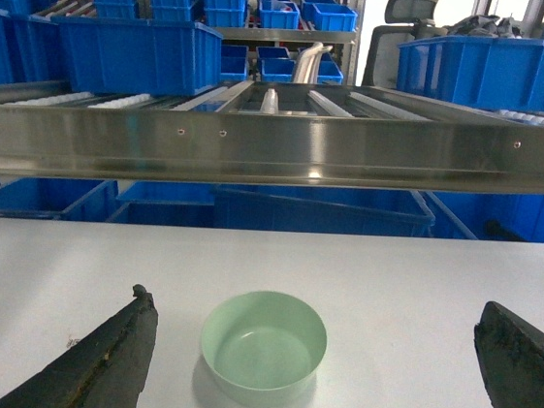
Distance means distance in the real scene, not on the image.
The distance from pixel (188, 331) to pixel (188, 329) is 0.3 centimetres.
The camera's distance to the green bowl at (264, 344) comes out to 40.5 centimetres.
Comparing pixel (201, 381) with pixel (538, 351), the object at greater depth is pixel (201, 381).
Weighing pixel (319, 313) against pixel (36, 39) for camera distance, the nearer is pixel (319, 313).
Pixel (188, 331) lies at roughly 41.7 centimetres from the camera.
